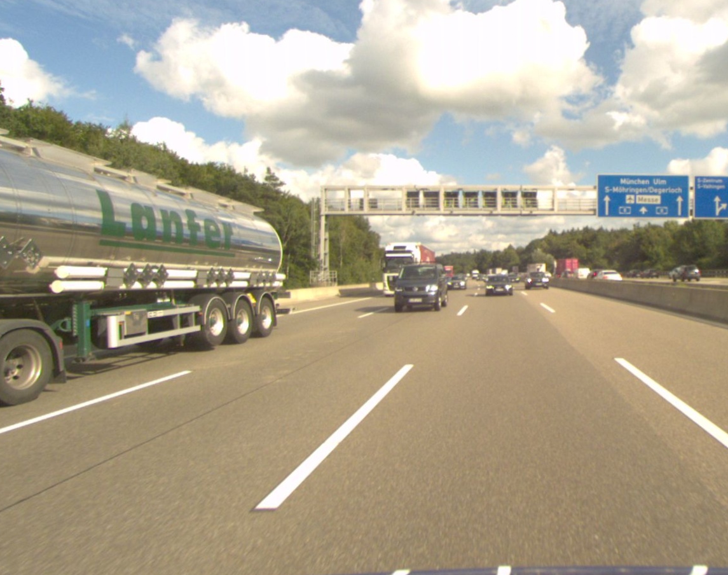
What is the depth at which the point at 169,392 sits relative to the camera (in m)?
9.65

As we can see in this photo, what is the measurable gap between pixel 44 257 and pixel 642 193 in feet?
170

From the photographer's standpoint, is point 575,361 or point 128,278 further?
point 128,278

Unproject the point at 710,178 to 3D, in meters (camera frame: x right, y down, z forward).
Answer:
(32.87, -10.37, 48.72)

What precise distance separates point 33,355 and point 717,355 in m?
10.5

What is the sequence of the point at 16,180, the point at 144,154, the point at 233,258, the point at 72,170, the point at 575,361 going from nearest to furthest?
the point at 16,180, the point at 575,361, the point at 72,170, the point at 233,258, the point at 144,154

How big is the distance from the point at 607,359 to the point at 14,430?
849 centimetres

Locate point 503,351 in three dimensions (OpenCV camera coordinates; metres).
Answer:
(2.94, 1.32, 11.62)

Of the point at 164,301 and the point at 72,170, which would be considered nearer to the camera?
the point at 72,170

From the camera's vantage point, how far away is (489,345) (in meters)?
12.8

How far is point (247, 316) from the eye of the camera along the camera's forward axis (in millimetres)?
15345

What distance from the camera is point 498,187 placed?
172 feet

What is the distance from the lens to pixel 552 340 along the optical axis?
42.0ft

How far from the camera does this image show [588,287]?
38.1 meters

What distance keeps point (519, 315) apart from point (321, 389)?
13.1 metres

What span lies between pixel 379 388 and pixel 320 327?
1123 centimetres

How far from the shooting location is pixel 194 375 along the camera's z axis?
1119cm

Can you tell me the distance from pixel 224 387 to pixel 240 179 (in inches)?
3131

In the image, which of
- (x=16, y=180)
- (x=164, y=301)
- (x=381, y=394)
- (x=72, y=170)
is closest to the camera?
(x=381, y=394)

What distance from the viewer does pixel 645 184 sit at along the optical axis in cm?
5009

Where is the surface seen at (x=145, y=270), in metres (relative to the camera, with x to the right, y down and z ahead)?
(-3.68, -0.32, 11.73)

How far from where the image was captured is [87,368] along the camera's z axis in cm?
1303

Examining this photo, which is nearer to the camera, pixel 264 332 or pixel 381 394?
pixel 381 394
